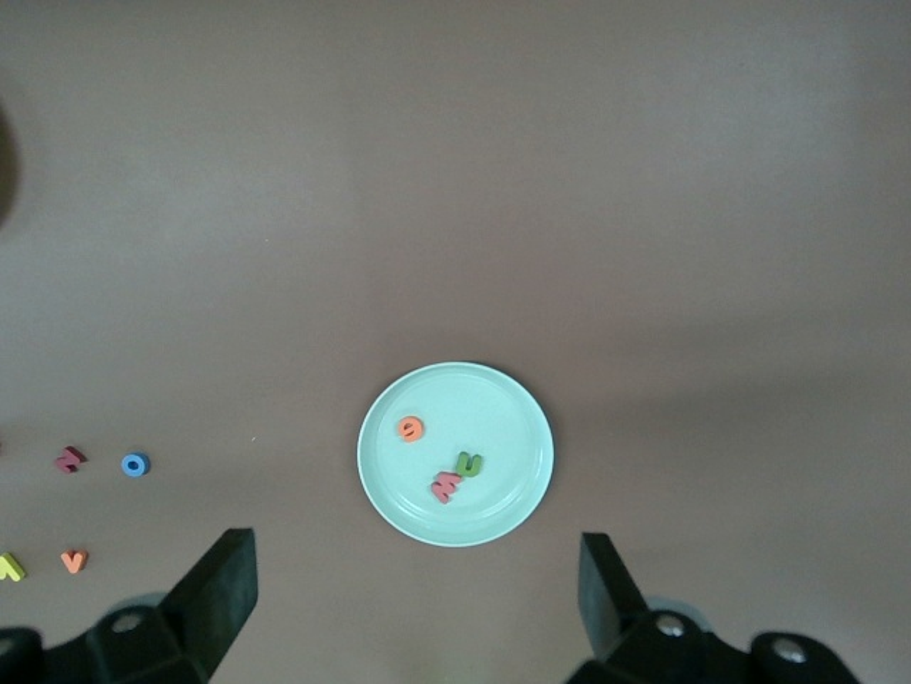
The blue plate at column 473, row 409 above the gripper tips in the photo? yes
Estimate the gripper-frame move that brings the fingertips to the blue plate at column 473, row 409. right: 2.9 centimetres; down: 5.4 centimetres; forward: 39.9 centimetres
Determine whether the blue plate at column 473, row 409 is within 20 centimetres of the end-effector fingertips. no
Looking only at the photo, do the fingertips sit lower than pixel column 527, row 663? no
